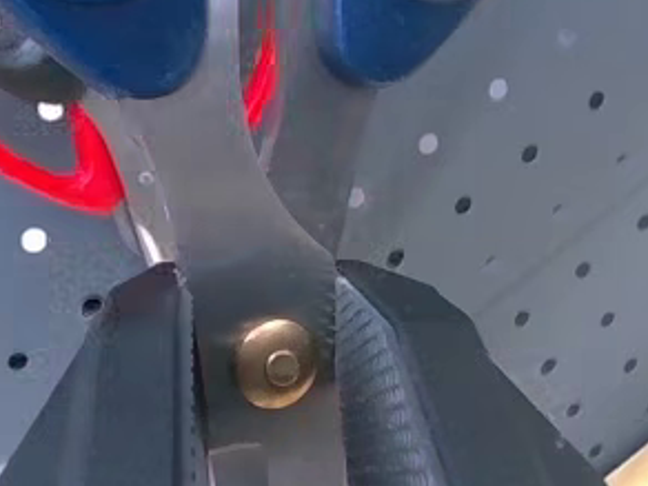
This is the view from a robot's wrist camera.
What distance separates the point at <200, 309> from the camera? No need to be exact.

9 cm

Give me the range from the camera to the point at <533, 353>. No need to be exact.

28 cm

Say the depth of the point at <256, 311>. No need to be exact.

10 cm

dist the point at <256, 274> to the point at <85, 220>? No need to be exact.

10 cm

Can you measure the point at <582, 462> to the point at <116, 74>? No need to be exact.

5 cm

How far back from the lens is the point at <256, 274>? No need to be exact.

9 cm

